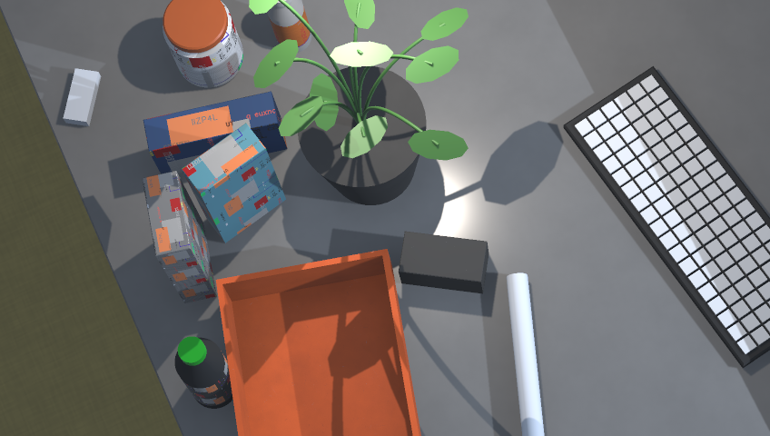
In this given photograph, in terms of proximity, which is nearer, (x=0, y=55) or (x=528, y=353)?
(x=528, y=353)

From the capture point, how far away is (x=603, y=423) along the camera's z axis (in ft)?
8.637

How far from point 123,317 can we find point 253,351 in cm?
98.2

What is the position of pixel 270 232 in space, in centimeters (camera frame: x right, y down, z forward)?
(-13.6, 1.7, 273.8)

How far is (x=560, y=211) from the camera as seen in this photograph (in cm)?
271.5

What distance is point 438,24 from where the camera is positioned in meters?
2.499

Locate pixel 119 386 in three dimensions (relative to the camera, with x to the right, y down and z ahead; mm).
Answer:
(-415, 263, 3604)

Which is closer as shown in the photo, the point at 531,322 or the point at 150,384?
the point at 531,322

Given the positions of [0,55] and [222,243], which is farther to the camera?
[0,55]

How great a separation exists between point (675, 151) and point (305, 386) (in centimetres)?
51.4

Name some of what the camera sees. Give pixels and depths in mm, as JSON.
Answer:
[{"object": "keyboard", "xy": [685, 205], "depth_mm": 2686}, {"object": "jar", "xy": [202, 41], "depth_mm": 2688}]

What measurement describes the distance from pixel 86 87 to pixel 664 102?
0.696 meters

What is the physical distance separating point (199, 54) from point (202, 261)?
0.816ft

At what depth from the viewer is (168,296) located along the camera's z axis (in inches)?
107.24

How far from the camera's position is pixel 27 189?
3718 mm

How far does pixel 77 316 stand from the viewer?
11.958 ft

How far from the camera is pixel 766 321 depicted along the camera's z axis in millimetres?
2639

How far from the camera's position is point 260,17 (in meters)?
2.824
